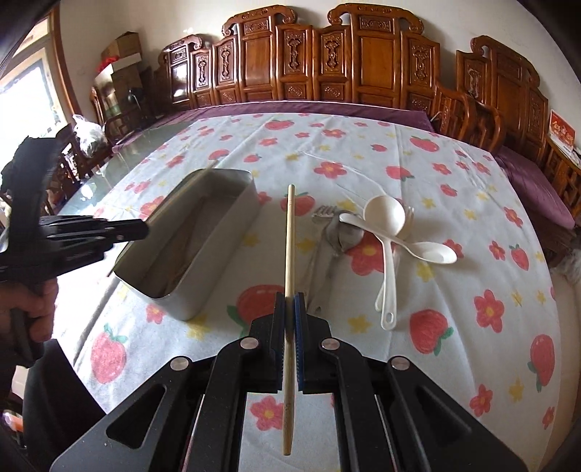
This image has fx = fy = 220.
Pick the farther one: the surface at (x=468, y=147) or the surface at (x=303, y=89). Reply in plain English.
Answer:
The surface at (x=303, y=89) is the farther one.
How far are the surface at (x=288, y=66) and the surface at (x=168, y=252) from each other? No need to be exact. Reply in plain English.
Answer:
The distance is about 1270 millimetres.
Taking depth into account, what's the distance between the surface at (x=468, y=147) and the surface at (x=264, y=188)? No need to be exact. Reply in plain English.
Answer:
Around 576 millimetres, point to point.
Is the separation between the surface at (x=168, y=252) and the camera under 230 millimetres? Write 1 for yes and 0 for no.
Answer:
0
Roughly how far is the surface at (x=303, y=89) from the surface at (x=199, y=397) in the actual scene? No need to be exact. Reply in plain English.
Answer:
My estimate is 1377 millimetres.
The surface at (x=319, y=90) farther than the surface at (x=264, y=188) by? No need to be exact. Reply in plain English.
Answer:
674 millimetres.
